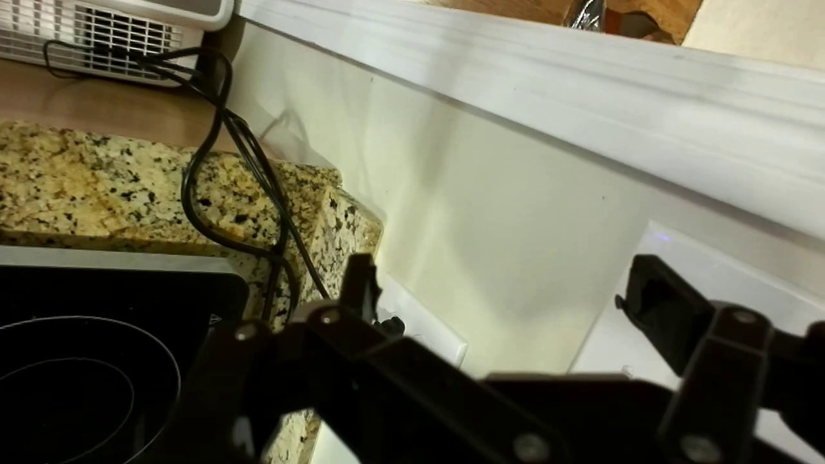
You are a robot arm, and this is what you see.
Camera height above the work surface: 47 centimeters
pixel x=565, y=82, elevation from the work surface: 26 centimeters
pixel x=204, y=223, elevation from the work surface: 0 centimeters
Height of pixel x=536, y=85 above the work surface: 24 centimeters
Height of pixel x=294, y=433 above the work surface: 7 centimeters
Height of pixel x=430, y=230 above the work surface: 17 centimeters
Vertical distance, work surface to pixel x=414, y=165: 12 centimeters
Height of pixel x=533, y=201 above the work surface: 26 centimeters
